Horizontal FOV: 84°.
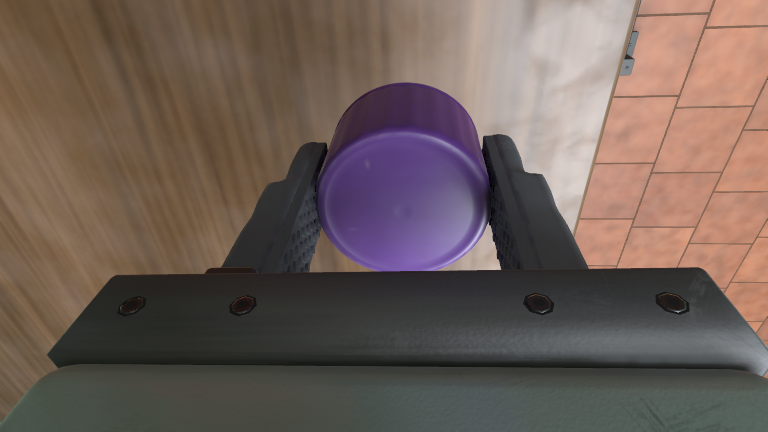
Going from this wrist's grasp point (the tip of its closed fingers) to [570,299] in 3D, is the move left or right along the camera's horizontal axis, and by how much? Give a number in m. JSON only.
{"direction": "right", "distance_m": 0.023}

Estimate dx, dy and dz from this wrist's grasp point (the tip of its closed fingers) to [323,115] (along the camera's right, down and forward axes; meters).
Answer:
(-0.045, -0.040, 0.094)

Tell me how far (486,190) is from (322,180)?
0.164 feet

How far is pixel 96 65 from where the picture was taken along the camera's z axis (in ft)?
0.811

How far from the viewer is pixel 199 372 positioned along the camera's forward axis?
0.208 ft

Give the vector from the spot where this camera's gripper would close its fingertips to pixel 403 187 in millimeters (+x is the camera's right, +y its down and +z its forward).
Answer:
(-2, 12, -32)

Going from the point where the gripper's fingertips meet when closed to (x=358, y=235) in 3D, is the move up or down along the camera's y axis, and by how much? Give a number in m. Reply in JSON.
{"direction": "down", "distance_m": 0.027}

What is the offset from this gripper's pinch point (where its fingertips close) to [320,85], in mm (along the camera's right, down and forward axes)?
(-45, -55, 84)

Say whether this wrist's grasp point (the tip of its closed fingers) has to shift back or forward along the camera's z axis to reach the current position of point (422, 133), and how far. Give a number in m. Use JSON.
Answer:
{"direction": "back", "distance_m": 0.043}

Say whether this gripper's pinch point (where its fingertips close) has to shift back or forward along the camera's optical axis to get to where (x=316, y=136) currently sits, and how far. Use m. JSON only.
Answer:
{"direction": "forward", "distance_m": 0.103}

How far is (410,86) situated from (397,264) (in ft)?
0.204

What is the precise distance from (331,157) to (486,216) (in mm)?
52

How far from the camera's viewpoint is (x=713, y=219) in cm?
133.7

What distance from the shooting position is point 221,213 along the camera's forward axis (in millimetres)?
304

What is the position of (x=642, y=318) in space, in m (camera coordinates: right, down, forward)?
(0.040, 0.016, 0.066)

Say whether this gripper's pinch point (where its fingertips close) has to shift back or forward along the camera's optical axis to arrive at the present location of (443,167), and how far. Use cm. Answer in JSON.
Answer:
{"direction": "back", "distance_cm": 3.7}

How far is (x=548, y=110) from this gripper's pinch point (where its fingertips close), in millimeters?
129

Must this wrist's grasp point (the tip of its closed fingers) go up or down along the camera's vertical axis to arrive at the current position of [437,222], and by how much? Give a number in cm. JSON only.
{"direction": "down", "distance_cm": 2.3}

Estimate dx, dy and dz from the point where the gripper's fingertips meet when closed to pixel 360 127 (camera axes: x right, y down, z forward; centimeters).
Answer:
(-1.5, -0.6, -3.5)

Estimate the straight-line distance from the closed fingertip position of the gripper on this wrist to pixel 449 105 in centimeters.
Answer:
2.9
